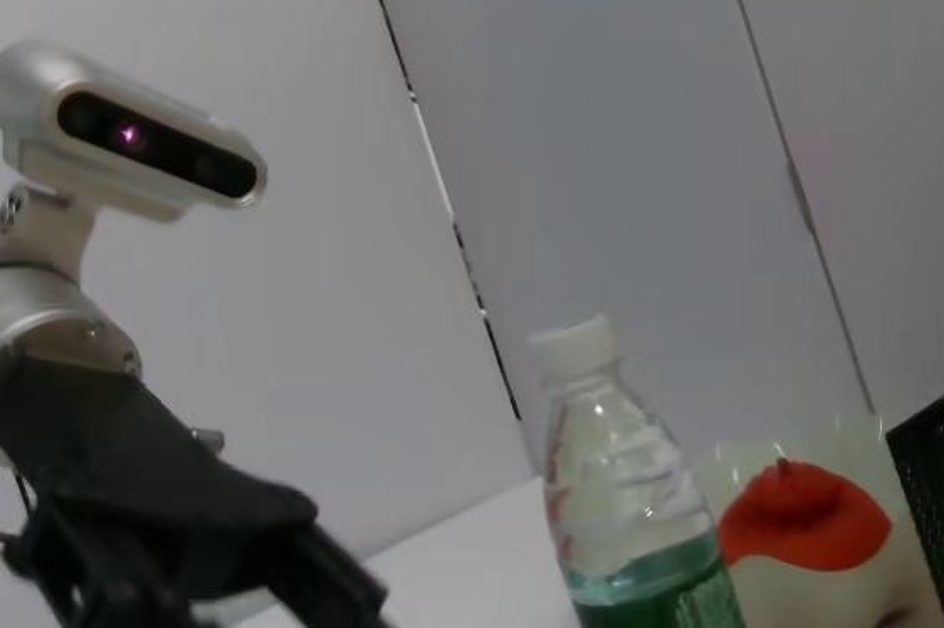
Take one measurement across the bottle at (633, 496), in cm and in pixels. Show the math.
Physical size ≈ 5.5 cm
Edge pixels: (548, 523), (692, 479)
Size in the image = √((692 − 548)² + (523 − 479)²) = 151 px
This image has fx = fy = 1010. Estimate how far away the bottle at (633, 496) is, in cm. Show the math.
Distance from the camera = focal length × physical size ÷ size in the image = 1010 × 5.5 ÷ 151 = 36.8 cm
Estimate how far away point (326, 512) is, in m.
0.862
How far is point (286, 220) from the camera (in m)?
0.882
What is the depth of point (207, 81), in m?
0.866
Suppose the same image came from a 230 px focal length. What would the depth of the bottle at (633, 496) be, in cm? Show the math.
Distance from the camera = focal length × physical size ÷ size in the image = 230 × 5.5 ÷ 151 = 8.4 cm
